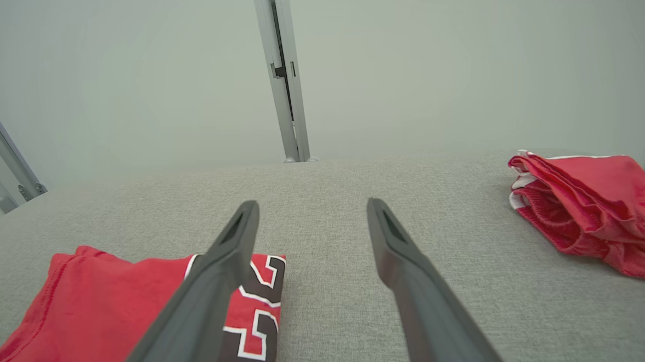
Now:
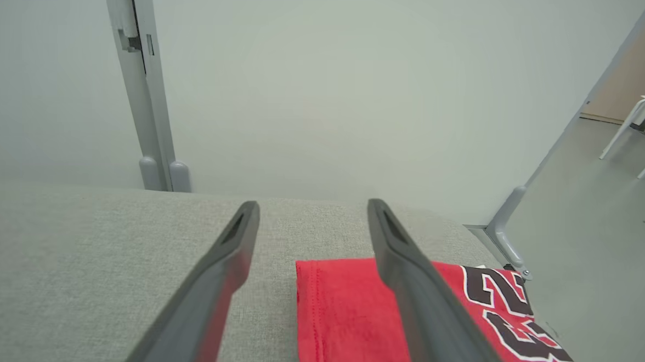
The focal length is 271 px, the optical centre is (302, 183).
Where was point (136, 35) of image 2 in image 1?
[281, 65]
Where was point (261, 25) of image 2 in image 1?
[372, 32]
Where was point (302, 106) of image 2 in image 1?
[413, 89]
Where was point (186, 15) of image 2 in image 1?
[316, 40]
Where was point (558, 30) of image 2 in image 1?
out of view
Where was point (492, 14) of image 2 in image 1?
out of view
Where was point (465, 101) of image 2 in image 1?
[580, 49]
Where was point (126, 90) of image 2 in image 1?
[275, 107]
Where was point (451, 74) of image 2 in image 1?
[557, 28]
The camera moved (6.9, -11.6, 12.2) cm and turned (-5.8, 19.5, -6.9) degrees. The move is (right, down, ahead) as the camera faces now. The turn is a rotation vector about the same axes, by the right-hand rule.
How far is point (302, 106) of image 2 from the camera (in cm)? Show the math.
In image 1: (413, 89)
Lens distortion: small
Corrected for the turn = (413, 89) rotated by (5.8, -19.5, 6.9) degrees = (329, 74)
Disparity in y = 74 − 106 = -32 px
Pixels from centre = 74 − 183 = -109 px
Depth = (focal length × move down − pixels from centre × move ahead) / disparity = (271 × (-11.6) − (-109) × 12.2) / (-32) = (-3143.6 − (-1329.8)) / (-32) = -1813.8 / (-32) = 56.7 cm
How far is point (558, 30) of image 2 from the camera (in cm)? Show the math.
In image 1: out of view, so can't triangulate
Depth ≈ 53.7 cm
